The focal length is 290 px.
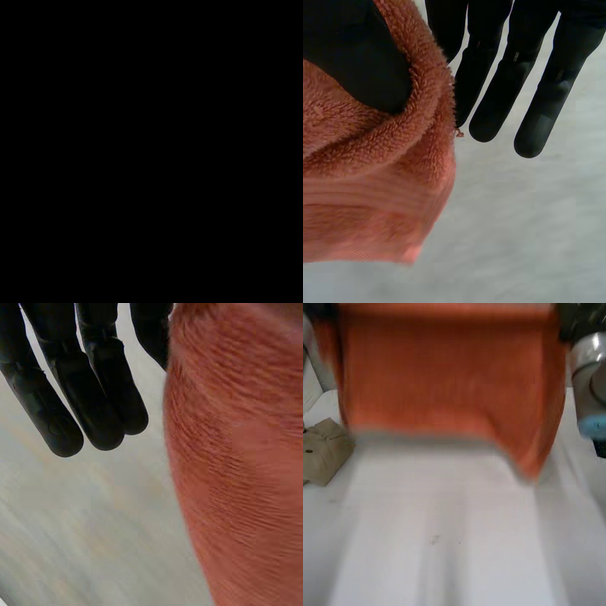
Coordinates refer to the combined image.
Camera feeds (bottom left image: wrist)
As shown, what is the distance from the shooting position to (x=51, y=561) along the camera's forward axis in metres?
0.500

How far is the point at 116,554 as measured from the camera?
19.65 inches

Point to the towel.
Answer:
(270, 480)

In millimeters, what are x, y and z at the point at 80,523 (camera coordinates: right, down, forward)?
(-125, 121, 506)

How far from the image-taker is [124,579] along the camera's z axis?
0.493m

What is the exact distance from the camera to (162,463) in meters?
0.516

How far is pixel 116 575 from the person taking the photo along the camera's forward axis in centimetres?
49.4

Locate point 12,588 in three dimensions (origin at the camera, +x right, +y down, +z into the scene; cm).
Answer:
(-24.3, 23.5, 49.3)

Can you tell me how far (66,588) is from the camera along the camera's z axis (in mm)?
494

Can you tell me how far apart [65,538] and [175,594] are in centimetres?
21.1

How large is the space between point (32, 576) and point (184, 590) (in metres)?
0.262

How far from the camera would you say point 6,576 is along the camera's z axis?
19.51 inches

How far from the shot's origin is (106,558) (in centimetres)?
49.9
